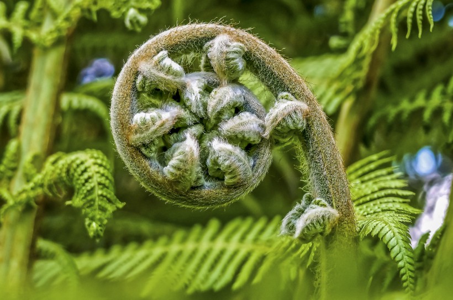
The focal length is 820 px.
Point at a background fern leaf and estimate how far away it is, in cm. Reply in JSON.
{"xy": [195, 256], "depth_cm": 33.0}
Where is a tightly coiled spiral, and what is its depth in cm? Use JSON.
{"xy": [218, 120], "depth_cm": 21.9}
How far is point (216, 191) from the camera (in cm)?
21.8
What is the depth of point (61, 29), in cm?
30.6
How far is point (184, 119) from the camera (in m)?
0.220
